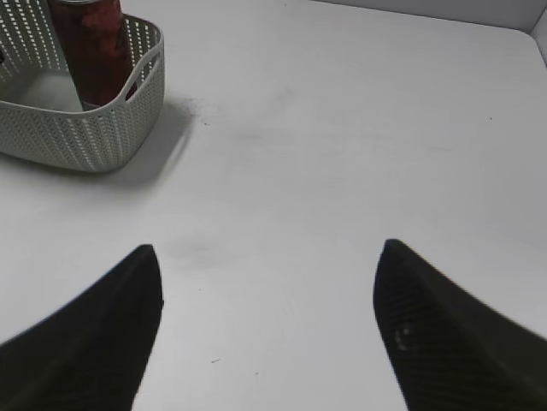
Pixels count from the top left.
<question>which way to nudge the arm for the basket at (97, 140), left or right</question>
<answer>Left</answer>
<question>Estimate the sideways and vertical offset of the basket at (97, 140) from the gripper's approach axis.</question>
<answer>Left by 14.1 centimetres; down by 3.6 centimetres</answer>
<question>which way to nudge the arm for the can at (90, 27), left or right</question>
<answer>Left</answer>
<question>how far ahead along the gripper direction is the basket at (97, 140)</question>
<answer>Approx. 24.3 centimetres</answer>
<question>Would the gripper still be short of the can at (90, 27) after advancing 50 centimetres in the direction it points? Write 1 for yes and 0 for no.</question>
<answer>0</answer>
